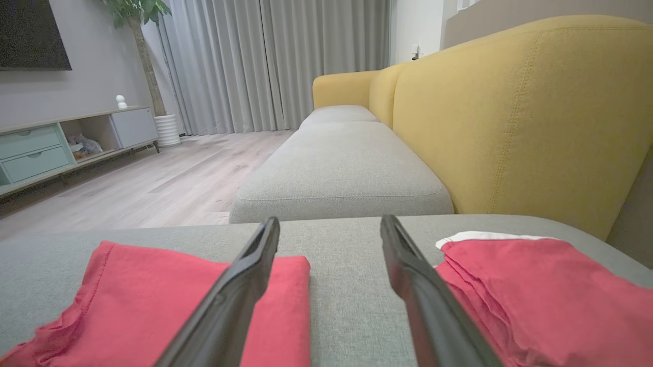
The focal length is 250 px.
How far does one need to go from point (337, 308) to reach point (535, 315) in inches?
6.15

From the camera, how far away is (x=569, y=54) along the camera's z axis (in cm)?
38.6

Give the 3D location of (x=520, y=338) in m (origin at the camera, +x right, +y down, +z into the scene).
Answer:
(0.137, 0.096, 0.172)

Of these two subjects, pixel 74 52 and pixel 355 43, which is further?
pixel 355 43

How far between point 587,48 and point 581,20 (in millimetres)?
58

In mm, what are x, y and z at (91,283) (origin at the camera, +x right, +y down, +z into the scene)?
(-208, 71, 214)

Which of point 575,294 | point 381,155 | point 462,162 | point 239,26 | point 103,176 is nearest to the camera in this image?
point 575,294

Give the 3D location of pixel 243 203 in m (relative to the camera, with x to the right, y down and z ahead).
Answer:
(-0.203, -0.002, 0.613)

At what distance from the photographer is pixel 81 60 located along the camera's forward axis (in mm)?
2168

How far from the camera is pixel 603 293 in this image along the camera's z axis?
0.208 metres

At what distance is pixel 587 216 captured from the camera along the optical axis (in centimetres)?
48.7

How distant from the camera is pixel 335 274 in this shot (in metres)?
0.274

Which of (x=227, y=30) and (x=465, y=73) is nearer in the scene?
(x=465, y=73)

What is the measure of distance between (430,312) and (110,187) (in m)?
2.356

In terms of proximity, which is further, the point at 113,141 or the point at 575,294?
the point at 113,141

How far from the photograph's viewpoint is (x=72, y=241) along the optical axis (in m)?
0.404

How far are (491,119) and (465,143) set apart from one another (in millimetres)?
96

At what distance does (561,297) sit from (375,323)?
153mm

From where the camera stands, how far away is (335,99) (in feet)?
8.920

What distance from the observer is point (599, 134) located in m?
0.420

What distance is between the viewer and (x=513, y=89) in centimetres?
43.8

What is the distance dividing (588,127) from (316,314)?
55.5 cm

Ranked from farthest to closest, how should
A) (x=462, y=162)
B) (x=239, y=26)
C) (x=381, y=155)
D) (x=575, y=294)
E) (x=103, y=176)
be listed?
(x=239, y=26) → (x=103, y=176) → (x=381, y=155) → (x=462, y=162) → (x=575, y=294)
